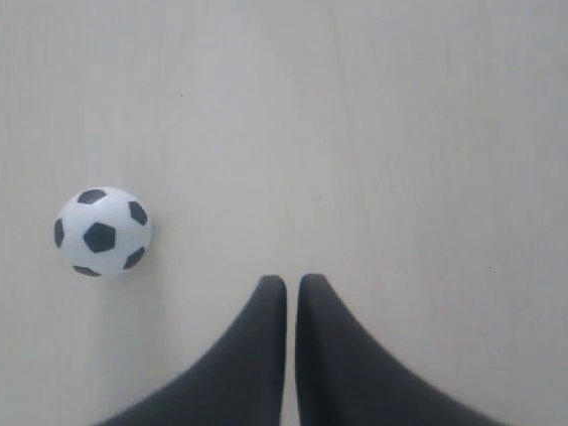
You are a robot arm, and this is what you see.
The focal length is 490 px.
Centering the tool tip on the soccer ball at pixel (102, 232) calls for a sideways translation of 7.1 centimetres to the left.
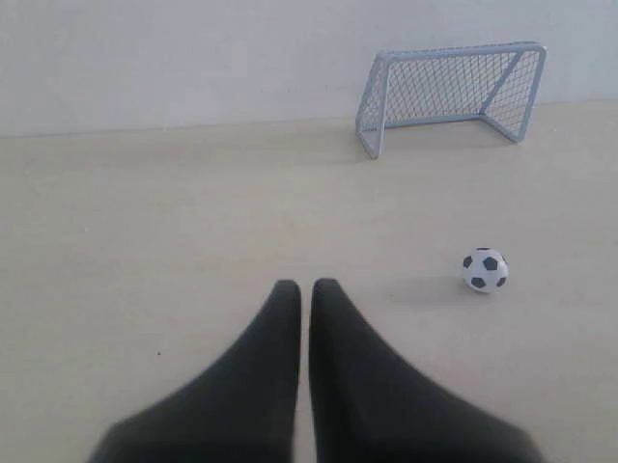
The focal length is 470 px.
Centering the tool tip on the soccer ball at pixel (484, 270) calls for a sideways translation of 13.6 centimetres to the right.
